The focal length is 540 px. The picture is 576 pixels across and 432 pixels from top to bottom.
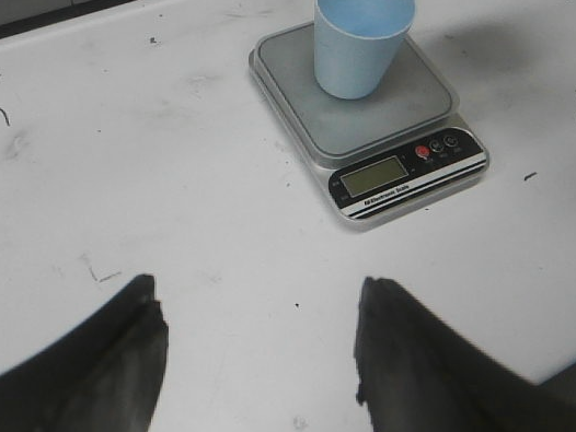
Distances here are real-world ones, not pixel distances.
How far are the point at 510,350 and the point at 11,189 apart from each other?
40.6 cm

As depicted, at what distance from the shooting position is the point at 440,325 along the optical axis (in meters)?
0.098

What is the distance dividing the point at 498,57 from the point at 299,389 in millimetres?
383

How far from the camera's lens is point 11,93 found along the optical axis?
0.478 metres

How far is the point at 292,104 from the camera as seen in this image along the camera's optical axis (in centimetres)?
44.9

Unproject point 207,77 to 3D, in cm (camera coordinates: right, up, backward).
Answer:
(-7.7, 13.3, -50.5)

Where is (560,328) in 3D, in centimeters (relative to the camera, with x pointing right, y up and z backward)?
(20.2, -8.4, -41.6)

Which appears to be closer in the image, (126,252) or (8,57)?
(126,252)

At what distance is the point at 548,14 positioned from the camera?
57.9cm

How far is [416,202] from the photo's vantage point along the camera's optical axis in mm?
436

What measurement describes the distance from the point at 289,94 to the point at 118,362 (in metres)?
0.387

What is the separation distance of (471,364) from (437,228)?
1.226 feet

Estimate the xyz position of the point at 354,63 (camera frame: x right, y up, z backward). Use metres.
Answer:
(0.050, 0.116, -0.406)

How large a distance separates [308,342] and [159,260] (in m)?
0.129

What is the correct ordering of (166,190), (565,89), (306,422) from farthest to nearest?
(565,89), (166,190), (306,422)

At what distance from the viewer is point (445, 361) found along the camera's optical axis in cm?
8.7

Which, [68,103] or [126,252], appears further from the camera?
[68,103]

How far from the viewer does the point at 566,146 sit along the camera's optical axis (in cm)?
49.8

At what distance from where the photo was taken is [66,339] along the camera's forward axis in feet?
0.291

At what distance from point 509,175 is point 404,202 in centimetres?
11.2

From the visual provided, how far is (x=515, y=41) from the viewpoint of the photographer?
0.557m

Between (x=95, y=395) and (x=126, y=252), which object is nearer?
(x=95, y=395)

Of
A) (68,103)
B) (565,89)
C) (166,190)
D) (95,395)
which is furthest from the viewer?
(565,89)
